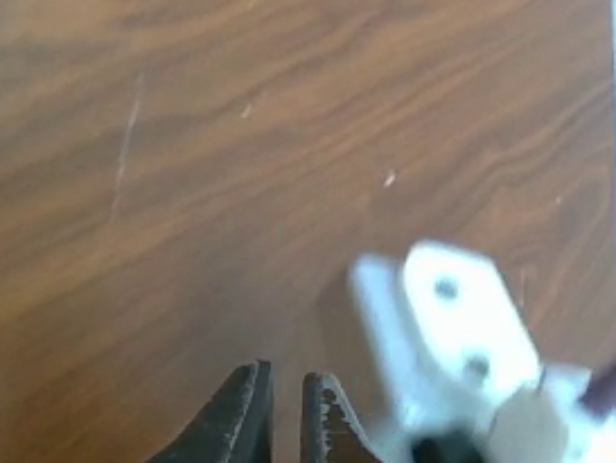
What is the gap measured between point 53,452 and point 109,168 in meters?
0.082

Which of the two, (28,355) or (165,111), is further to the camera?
(165,111)

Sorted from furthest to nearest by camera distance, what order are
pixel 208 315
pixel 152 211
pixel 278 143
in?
pixel 278 143, pixel 208 315, pixel 152 211

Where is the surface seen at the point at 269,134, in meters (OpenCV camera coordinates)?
(-0.014, -0.035, 0.320)

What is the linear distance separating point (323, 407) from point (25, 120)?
14.3 cm

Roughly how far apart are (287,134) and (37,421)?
0.142 m

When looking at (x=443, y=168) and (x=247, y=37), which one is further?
(x=443, y=168)

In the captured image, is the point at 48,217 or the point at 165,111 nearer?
the point at 48,217

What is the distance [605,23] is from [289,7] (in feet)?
1.362

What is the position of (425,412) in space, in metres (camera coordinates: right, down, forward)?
(0.022, 0.034, 0.164)

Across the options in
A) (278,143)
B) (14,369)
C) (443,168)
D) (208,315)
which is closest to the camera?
(14,369)

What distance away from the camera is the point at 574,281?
627 millimetres

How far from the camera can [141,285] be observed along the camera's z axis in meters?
0.271

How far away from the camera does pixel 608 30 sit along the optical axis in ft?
2.174

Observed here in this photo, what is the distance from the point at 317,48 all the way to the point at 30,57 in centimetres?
13.6

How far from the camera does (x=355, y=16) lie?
0.364 m

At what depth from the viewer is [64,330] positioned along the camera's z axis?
247mm

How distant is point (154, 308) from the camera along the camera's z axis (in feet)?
0.907

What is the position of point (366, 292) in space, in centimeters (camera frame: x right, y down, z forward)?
(1.2, 1.2, 17.6)

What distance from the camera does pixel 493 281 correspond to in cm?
19.5

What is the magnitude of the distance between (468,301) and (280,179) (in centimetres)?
15.3

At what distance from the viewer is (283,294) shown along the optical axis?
33.2cm

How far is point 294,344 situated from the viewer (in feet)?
1.114
